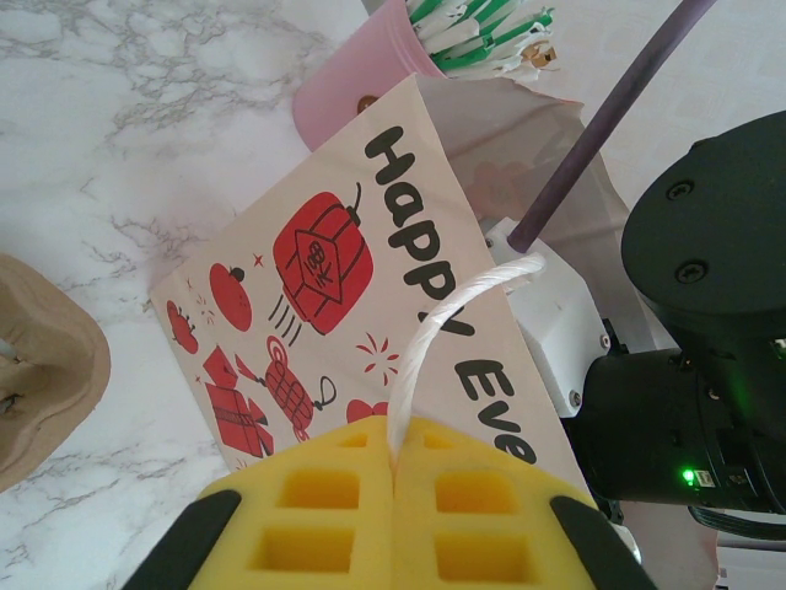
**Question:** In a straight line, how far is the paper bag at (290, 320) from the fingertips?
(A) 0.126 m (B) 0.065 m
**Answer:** (A) 0.126 m

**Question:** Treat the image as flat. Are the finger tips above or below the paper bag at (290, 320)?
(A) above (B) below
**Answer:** (B) below

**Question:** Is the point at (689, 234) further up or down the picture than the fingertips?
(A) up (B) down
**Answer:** (A) up

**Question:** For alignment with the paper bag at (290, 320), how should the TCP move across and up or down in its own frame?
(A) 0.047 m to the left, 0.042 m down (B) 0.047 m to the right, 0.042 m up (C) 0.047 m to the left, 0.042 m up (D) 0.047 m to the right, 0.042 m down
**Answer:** (A) 0.047 m to the left, 0.042 m down

